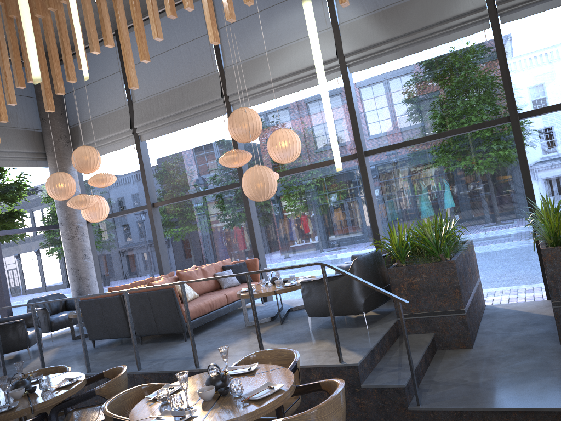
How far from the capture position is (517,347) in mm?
4645

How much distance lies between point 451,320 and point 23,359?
5.90m

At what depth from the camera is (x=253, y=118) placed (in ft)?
21.2

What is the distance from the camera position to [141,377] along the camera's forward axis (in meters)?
5.04

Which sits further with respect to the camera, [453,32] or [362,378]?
[453,32]

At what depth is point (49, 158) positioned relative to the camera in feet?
30.8

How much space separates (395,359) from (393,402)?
2.06 ft

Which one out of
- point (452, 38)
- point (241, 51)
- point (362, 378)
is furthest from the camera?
point (241, 51)

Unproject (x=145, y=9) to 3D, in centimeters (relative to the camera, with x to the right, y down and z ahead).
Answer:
(-237, -353, 853)

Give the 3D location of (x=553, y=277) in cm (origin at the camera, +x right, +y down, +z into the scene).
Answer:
(253, 62, 451)

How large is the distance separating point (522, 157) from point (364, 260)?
2.70 metres

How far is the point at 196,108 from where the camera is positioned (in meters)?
8.38

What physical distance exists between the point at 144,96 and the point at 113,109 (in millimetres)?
791

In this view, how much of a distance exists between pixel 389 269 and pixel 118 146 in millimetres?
6206

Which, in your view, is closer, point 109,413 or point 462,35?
point 109,413

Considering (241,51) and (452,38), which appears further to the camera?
(241,51)

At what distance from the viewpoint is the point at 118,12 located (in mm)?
5416

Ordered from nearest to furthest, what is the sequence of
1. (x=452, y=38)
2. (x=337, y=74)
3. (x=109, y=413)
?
(x=109, y=413) → (x=452, y=38) → (x=337, y=74)

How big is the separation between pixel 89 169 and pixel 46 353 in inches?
117

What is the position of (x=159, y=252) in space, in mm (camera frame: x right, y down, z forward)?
(-2239, 783, 8964)

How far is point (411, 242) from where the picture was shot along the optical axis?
16.7 ft

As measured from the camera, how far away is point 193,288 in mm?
7171

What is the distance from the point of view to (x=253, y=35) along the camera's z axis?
7.82 m
